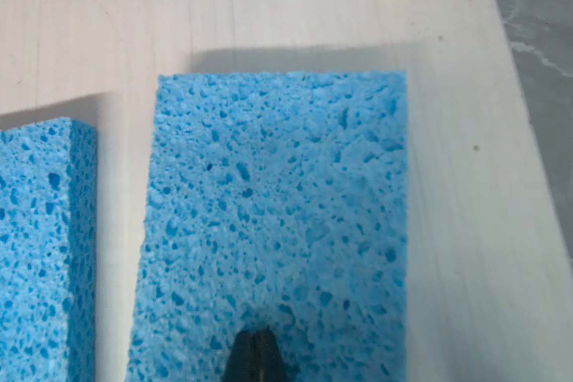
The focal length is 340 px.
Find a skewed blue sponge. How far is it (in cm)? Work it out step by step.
Location: (277, 216)
Endpoints: (140, 268), (405, 269)
Apparent size = sqrt((405 - 140)**2 + (269 - 268)**2) = 265 px
Actual size ~ 8.0 cm
Distance from the camera = focal length * actual size / apparent size = 340 * 8.0 / 265 = 10.3 cm
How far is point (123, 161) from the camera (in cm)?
13.2
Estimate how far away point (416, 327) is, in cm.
9.9
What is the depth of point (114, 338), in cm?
12.3
